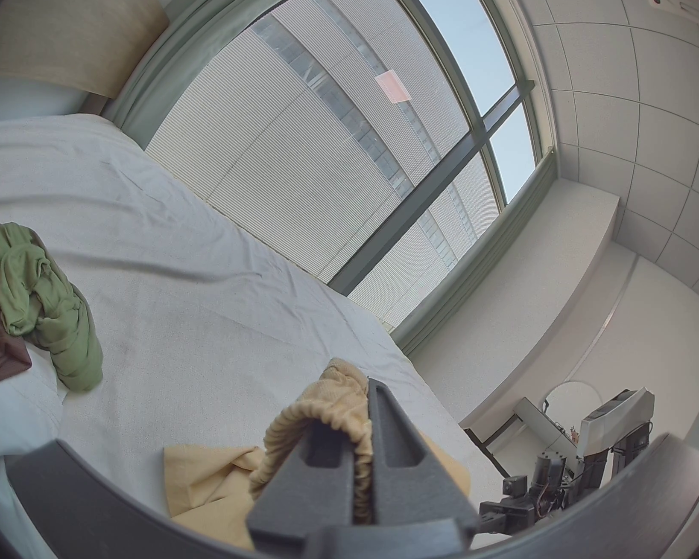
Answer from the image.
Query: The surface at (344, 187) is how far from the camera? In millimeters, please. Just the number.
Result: 1265
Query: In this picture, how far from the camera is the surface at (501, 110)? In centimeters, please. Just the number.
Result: 126.9
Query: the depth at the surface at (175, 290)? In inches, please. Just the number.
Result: 14.3
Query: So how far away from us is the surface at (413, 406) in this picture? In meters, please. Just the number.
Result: 0.758
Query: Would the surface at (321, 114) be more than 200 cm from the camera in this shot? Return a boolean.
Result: false
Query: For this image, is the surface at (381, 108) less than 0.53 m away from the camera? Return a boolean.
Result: false
